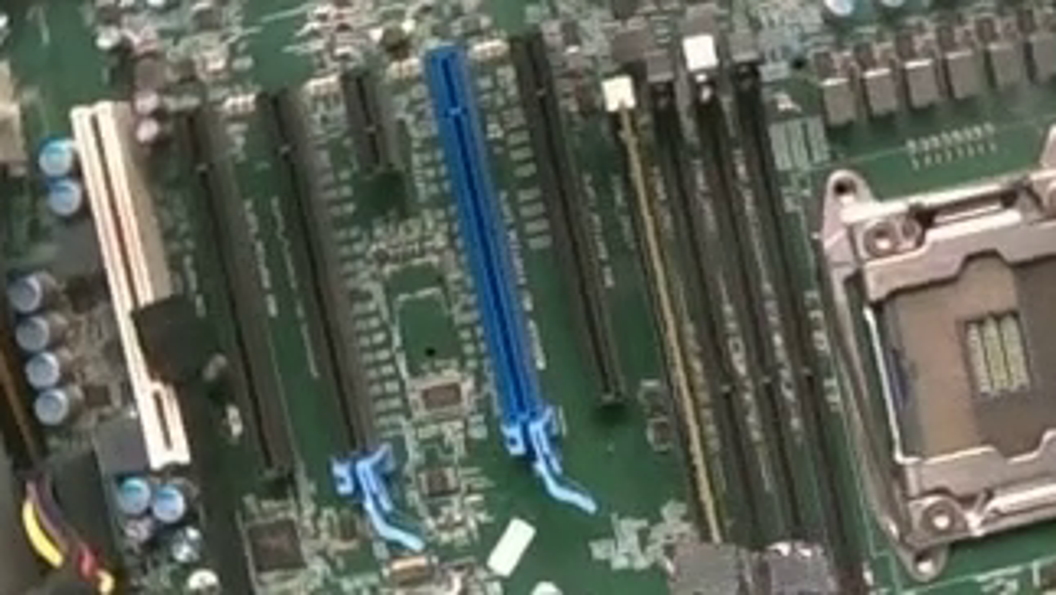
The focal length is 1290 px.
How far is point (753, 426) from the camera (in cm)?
31.5
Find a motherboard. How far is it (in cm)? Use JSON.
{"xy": [822, 178], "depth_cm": 31.7}
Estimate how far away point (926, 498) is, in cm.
31.3
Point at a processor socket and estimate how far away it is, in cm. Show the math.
Position in the image: (988, 318)
Edges: (958, 187), (1032, 522)
Apparent size = √((1032 - 958)² + (522 - 187)²) = 343 px
True size ≈ 8.4 cm
Distance from the camera = focal length · true size / apparent size = 1290 · 8.4 / 343 = 31.6 cm
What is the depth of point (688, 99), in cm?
31.2
